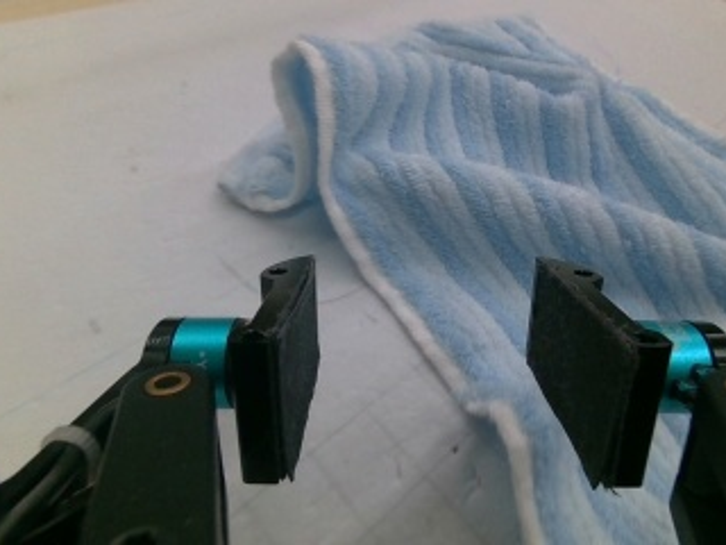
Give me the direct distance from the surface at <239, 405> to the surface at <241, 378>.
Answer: 0.4 cm
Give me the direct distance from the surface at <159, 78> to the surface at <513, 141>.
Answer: 16.5 cm
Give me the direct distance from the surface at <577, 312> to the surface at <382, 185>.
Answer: 9.9 cm
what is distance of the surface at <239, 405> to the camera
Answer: 7.5 cm
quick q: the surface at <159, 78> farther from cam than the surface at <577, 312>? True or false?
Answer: true
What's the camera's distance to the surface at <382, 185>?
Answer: 17.1 cm
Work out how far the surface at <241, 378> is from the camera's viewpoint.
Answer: 7.4 cm
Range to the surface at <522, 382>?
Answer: 13.5 cm
